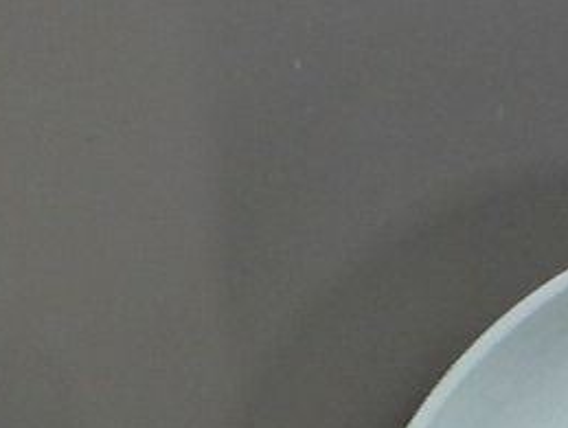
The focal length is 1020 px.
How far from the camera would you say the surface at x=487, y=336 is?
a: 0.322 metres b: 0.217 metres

b: 0.217 metres

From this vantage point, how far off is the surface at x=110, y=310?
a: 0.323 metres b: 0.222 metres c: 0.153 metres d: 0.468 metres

b: 0.222 metres

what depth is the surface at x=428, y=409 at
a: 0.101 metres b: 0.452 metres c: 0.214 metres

c: 0.214 metres

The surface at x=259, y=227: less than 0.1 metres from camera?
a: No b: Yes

a: No

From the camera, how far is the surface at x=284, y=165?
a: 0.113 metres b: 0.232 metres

b: 0.232 metres

